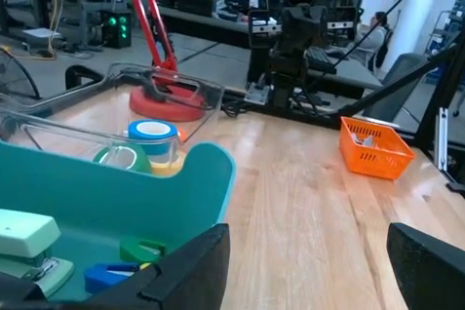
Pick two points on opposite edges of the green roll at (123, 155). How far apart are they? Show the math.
Real size ≈ 2.2 cm
Endpoints: (121, 168), (126, 144)
Size in the image = √((126 − 121)² + (168 − 144)²) = 25 px
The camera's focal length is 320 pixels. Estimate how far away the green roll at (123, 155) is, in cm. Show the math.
Distance = focal length × real size ÷ size in the image = 320 × 2.2 ÷ 25 = 28.2 cm
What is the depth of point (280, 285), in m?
0.296
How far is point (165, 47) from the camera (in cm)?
58.2
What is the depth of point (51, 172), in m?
0.273
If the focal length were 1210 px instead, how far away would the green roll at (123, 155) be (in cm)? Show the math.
Distance = focal length × real size ÷ size in the image = 1210 × 2.2 ÷ 25 = 106.5 cm
